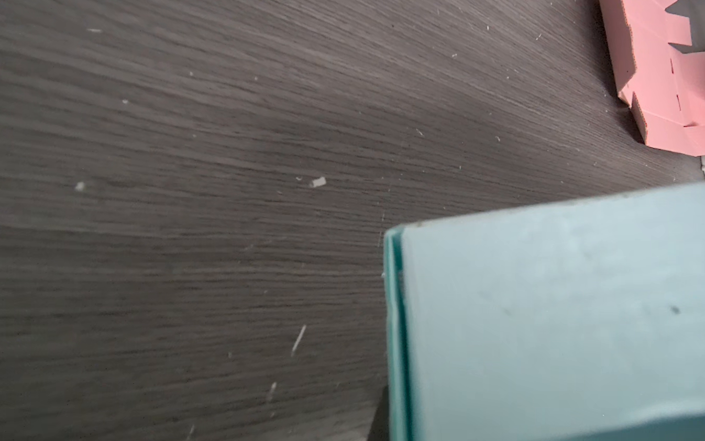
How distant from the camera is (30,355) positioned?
0.111 metres

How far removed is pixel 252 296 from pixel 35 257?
57mm

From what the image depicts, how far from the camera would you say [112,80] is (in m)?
0.124

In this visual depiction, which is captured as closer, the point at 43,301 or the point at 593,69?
the point at 43,301

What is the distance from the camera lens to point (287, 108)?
14.8 cm

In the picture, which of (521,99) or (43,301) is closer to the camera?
(43,301)

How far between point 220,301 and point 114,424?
0.039 metres

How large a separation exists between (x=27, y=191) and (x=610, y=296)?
0.483ft

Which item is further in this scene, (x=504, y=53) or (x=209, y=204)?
(x=504, y=53)

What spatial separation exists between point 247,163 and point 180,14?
0.054 m

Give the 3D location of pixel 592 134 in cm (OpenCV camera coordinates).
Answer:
(19.6, -6.6, 25.7)

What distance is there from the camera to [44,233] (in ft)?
0.375

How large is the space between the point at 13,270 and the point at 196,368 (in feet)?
0.173

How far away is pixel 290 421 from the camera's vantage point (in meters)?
0.135

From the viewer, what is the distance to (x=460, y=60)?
7.77 inches

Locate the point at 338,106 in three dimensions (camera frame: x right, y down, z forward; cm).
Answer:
(-0.5, -4.8, 15.8)

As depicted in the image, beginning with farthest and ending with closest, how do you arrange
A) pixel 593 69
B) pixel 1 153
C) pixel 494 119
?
pixel 593 69, pixel 494 119, pixel 1 153

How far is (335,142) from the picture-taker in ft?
0.510

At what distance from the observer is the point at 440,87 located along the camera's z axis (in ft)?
0.614

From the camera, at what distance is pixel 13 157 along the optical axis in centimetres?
11.3

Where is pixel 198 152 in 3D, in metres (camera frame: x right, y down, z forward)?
(-0.052, -0.023, 0.133)

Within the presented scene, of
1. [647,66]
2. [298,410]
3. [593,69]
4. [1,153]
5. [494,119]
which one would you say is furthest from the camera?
[647,66]

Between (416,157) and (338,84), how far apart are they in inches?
1.94
